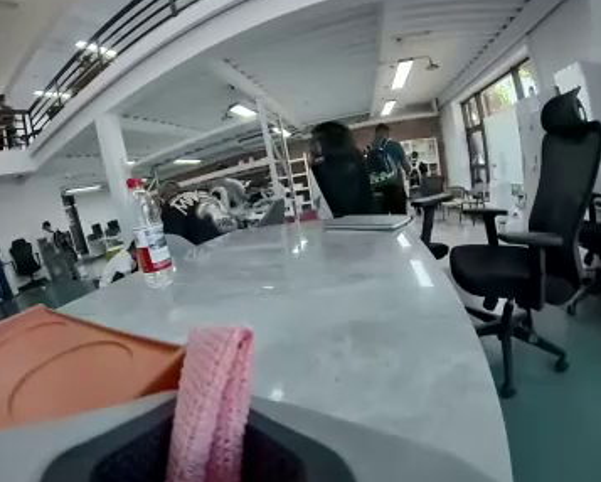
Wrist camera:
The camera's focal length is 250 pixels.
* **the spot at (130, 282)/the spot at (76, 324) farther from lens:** The spot at (130, 282)
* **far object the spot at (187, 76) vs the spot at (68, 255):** The spot at (68, 255)
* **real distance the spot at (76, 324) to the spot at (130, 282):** 0.41 metres
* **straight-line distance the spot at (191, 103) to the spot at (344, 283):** 4.54 metres
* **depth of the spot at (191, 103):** 3.80 metres
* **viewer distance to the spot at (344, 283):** 0.39 metres
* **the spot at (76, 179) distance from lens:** 4.07 metres
